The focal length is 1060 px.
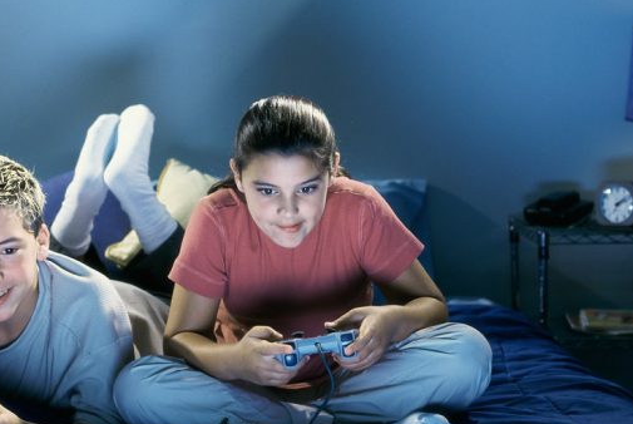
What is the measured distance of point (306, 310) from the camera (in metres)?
2.05

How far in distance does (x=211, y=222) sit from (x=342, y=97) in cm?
111

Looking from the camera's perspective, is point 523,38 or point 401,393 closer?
point 401,393

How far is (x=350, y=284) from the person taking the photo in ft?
6.78

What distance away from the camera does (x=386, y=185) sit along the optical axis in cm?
290

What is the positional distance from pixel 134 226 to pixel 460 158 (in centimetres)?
106

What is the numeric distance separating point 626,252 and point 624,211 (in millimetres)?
347

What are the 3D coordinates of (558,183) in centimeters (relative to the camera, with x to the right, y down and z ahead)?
(71, -8, 311)

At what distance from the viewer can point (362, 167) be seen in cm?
306

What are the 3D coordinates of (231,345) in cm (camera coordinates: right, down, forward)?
(-15, 23, 182)

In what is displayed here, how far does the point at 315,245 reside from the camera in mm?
2028

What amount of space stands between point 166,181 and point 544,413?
1266 millimetres

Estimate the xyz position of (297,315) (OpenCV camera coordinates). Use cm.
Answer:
(-4, 20, 204)

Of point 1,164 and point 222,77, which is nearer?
point 1,164

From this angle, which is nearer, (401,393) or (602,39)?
(401,393)

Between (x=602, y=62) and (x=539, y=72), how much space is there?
0.60 feet

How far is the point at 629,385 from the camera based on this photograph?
3.17 metres

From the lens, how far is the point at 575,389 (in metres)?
2.04

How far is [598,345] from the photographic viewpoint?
279 centimetres

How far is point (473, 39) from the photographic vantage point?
303cm

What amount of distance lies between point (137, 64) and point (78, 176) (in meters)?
0.59
